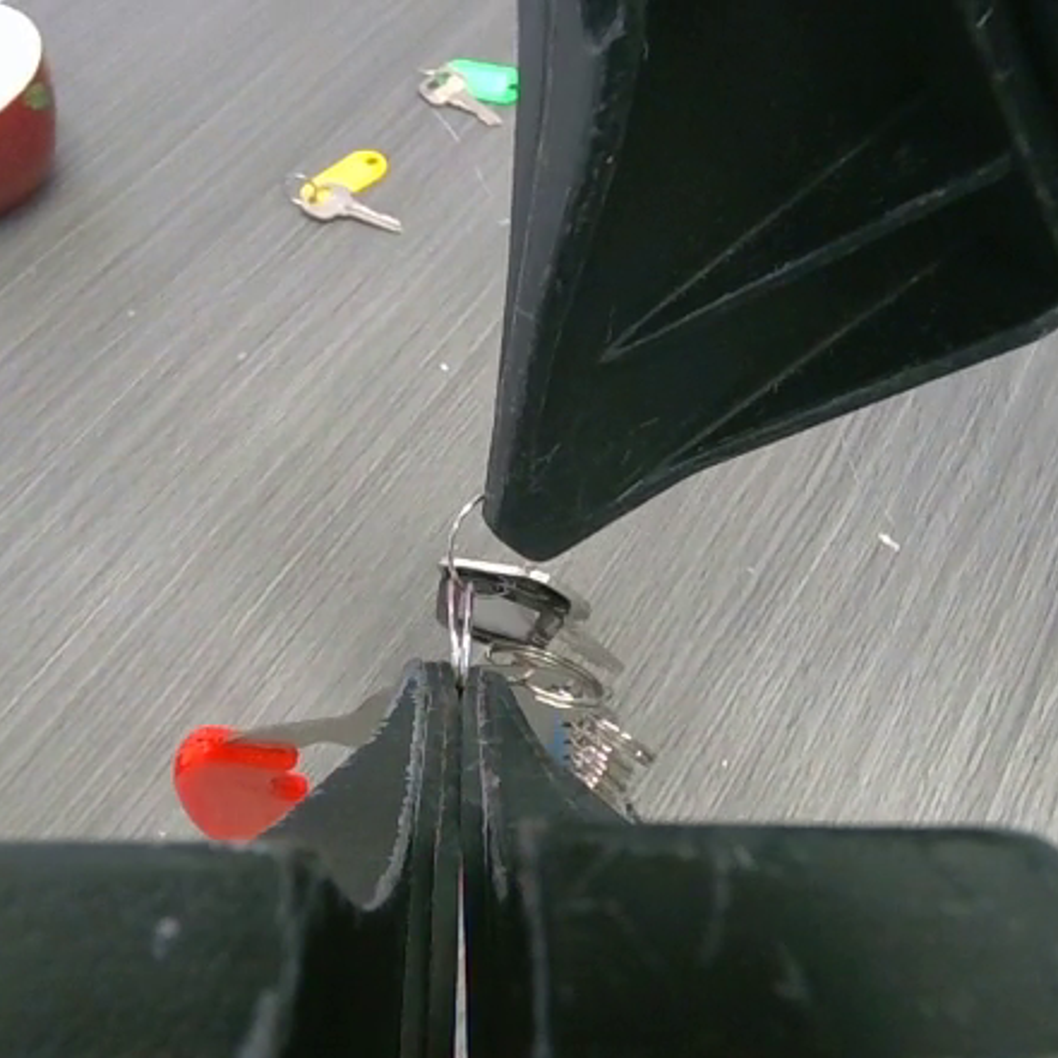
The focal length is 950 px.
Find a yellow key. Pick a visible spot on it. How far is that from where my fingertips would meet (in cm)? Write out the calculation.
Where the fingertips would meet: pixel (458, 691), depth ≈ 14.9 cm
Yellow key: pixel (358, 169), depth ≈ 47.0 cm
Forward = object depth − fingertip depth = 47.0 − 14.9 = 32.1 cm
Right of the fingertips ≈ -5.7 cm
Down from the fingertips ≈ -22.2 cm
Total distance = √(forward² + right² + down²) = √(32.1² + (-5.7)² + (-22.2)²) = 39.4 cm
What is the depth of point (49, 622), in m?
0.355
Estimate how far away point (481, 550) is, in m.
0.359
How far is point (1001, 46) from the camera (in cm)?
8.1
